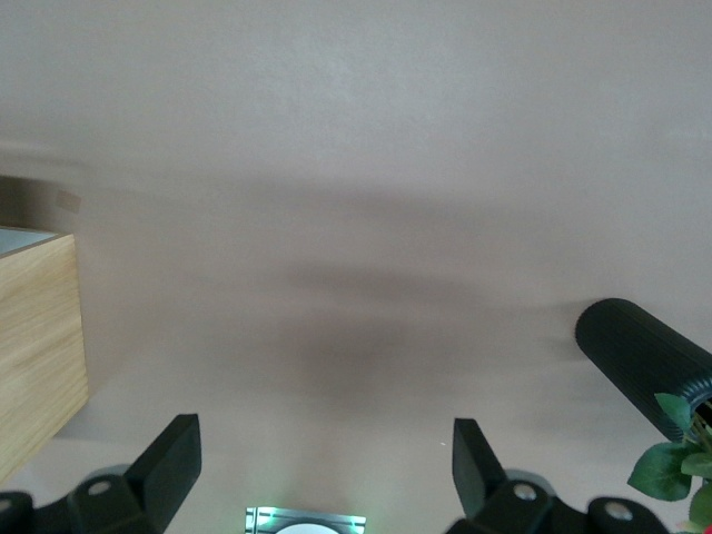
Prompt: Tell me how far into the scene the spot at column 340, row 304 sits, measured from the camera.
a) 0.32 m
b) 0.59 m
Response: b) 0.59 m

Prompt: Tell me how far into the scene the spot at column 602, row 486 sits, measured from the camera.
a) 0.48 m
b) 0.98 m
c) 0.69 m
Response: c) 0.69 m

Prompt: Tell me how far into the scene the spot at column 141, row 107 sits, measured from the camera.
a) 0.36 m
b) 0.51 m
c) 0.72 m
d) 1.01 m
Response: b) 0.51 m

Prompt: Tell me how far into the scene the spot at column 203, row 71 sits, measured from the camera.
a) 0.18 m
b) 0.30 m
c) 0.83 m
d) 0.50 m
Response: d) 0.50 m

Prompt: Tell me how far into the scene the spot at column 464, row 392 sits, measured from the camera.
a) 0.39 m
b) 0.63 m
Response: b) 0.63 m

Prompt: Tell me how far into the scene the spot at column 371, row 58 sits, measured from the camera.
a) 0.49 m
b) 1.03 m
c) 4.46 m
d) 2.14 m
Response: a) 0.49 m

